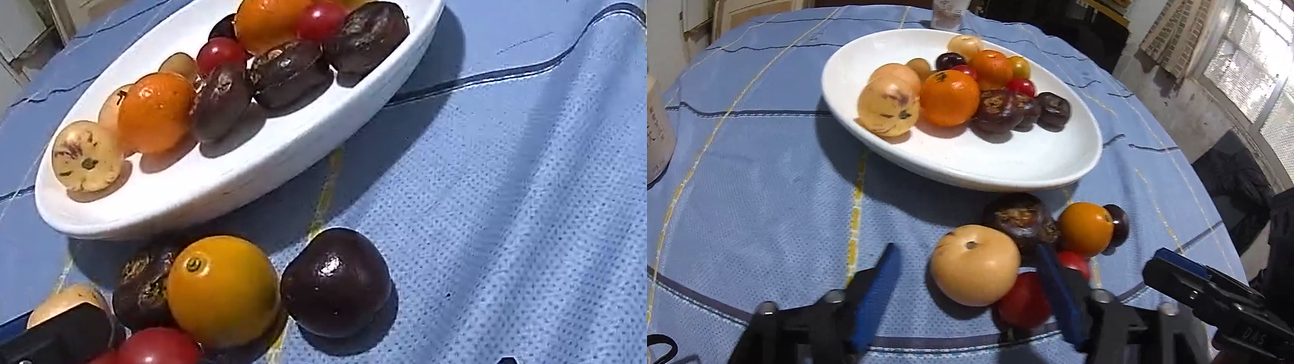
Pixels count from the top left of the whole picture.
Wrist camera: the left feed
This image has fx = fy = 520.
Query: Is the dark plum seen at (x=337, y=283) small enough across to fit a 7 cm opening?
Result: Yes.
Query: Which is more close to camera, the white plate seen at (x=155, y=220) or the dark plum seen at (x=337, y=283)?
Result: The dark plum is nearer.
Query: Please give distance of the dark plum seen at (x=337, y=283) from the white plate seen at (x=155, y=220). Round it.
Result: Looks like 8 cm.
